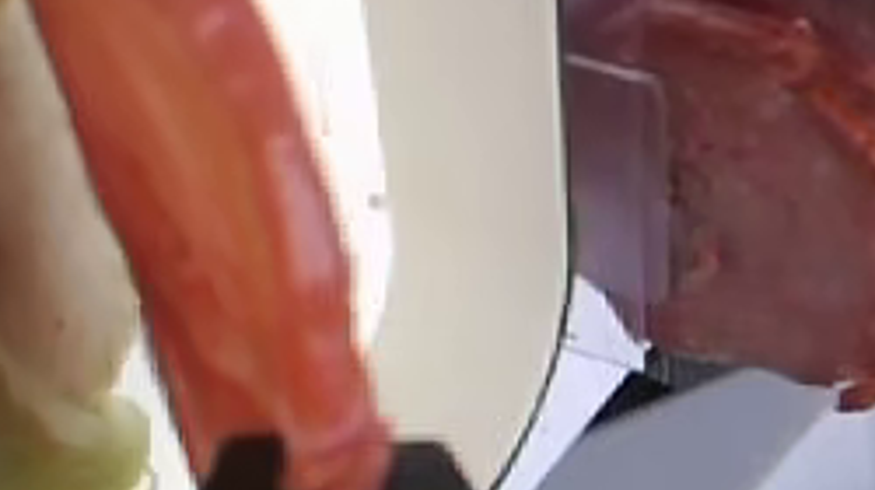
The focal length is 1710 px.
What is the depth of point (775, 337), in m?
0.242
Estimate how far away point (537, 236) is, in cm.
23.3
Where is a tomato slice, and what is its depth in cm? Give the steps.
Location: (201, 197)
Edges: (123, 244), (328, 173)
Apparent size = √((328 − 123)² + (244 − 173)²) = 217 px
Actual size ≈ 1.5 cm
Distance from the camera = focal length × actual size ÷ apparent size = 1710 × 1.5 ÷ 217 = 11.8 cm
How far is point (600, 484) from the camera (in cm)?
41.8
